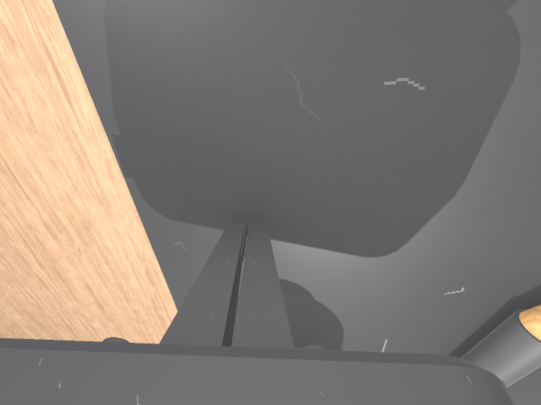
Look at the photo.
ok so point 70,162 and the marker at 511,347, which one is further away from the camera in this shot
I'd go with point 70,162.

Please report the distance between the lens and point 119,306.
It's roughly 1365 millimeters from the lens.

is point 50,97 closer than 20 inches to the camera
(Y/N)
N

